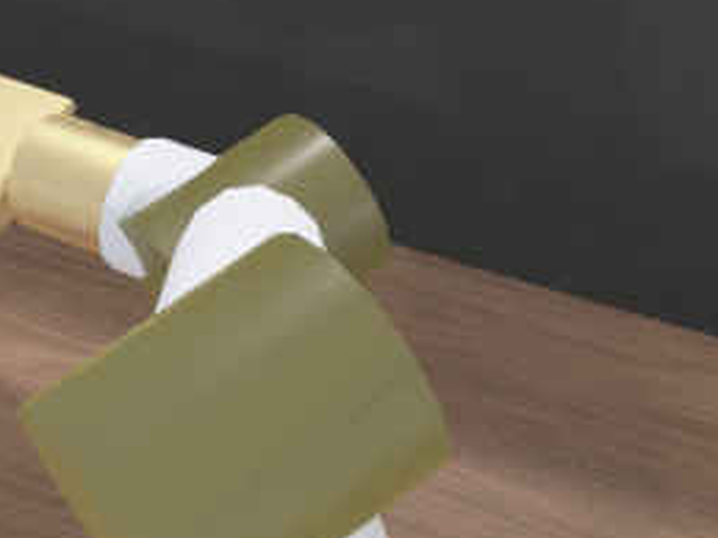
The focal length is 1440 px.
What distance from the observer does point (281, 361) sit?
0.427 metres

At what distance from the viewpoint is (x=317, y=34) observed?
1101mm

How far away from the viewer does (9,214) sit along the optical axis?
760 millimetres

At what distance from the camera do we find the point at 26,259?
3.025 feet

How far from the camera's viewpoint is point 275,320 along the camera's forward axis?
435mm

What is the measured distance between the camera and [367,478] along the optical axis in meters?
0.439
